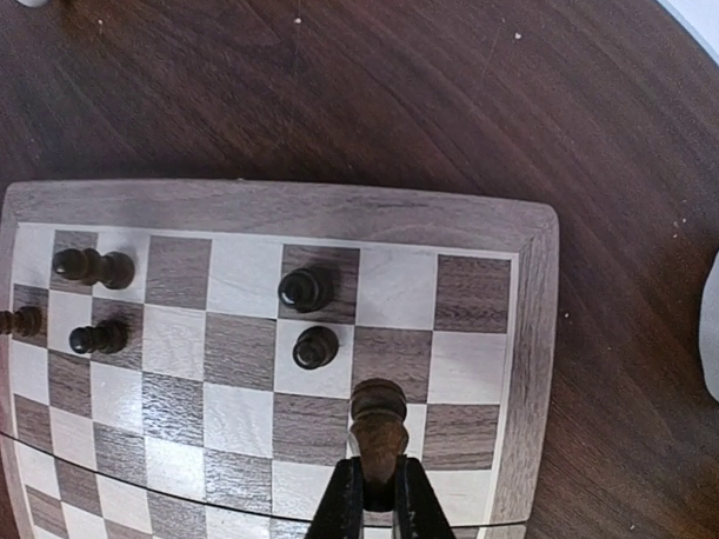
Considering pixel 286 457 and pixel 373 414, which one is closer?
pixel 373 414

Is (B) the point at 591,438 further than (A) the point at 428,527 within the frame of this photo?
Yes

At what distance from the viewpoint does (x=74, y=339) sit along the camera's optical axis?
0.129 metres

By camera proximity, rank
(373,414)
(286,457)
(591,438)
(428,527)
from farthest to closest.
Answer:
(591,438) → (286,457) → (373,414) → (428,527)

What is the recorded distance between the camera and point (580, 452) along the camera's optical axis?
17.2 centimetres

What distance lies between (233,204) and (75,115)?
142mm

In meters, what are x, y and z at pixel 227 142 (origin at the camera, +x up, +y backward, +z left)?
(0.063, -0.185, 0.066)

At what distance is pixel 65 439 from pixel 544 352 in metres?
0.232

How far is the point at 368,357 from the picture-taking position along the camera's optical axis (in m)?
0.153

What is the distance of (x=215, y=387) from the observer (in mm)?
153

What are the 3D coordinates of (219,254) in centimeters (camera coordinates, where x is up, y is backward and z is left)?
(0.6, -15.7, 5.7)

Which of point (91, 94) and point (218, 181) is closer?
point (218, 181)

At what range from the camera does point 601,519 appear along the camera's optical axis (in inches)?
6.64

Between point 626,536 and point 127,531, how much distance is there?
11.09 inches

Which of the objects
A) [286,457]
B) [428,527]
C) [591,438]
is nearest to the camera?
[428,527]

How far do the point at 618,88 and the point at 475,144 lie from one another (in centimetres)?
10.5

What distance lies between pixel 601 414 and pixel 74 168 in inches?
12.66

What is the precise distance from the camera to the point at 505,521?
0.147 meters

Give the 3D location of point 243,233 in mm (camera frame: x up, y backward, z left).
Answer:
(14, -157, 47)

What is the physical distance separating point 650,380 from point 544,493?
0.084 metres

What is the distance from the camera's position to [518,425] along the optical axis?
0.491 feet

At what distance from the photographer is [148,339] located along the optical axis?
0.155 metres

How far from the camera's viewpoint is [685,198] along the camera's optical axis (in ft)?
0.587
